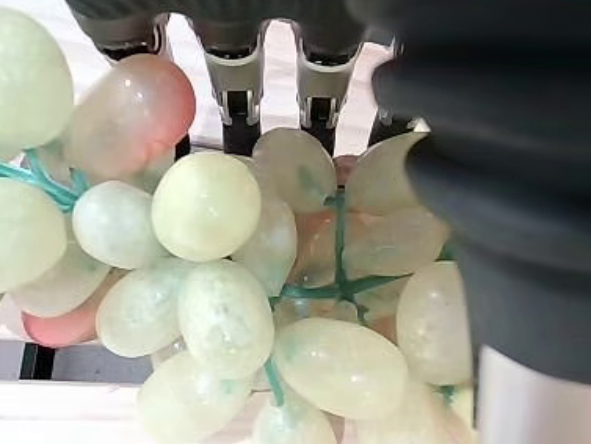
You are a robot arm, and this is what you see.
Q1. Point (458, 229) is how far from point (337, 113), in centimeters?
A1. around 10.0 centimeters

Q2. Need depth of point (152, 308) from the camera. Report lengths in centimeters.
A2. around 9.9 centimeters

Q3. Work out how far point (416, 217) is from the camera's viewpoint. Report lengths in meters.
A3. around 0.104 meters

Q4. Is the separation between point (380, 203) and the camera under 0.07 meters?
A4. no

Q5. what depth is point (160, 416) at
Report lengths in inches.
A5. around 4.1 inches

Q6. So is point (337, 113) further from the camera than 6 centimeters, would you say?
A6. yes

